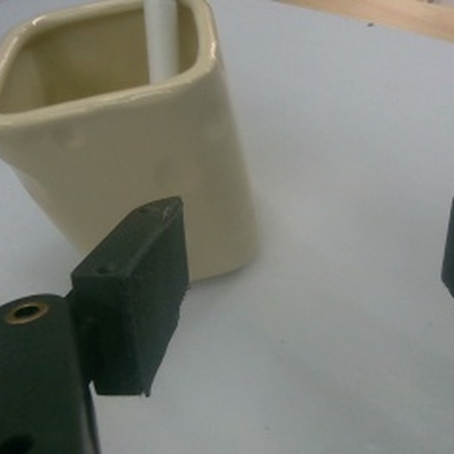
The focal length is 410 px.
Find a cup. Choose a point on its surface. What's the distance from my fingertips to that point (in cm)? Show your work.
Where the fingertips would meet: pixel (319, 258), depth ≈ 11.2 cm
Cup: pixel (110, 142), depth ≈ 13.2 cm
Forward = object depth − fingertip depth = 13.2 − 11.2 = 2.0 cm
Right of the fingertips ≈ -6.5 cm
Down from the fingertips ≈ -3.6 cm
Total distance = √(forward² + right² + down²) = √(2.0² + (-6.5)² + (-3.6)²) = 7.7 cm
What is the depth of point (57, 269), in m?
0.22
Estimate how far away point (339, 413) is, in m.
0.17
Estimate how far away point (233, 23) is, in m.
0.38
